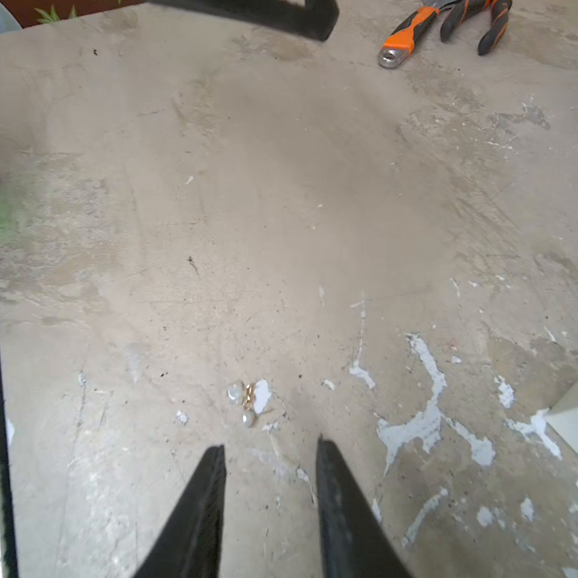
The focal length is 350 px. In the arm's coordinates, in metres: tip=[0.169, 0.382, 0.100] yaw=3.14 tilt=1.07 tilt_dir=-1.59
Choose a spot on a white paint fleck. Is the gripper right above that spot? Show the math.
White paint fleck: pixel (430, 505)
Going straight down, the gripper lands at: (264, 491)
Error right in the image: about 0.080 m
Error up in the image: about -0.005 m
Image right, in the arm's axes = (cos(yaw), sin(yaw)) = (cos(3.14), sin(3.14)) = (-1.000, 0.002)
Image up, in the arm's axes = (-sin(yaw), cos(yaw)) = (-0.002, -1.000)
Move = error right * image right + error up * image up = 0.080 * (-1.000, 0.002) + (-0.005) * (-0.002, -1.000) = (-0.080, 0.005) m
New position = tip + move = (0.169, 0.382) + (-0.080, 0.005) = (0.089, 0.387) m
Distance to move = sqrt((-0.080)^2 + 0.005^2) = 0.080 m
Lined up (within 0.02 m)? 0.080 >= 0.02, so no
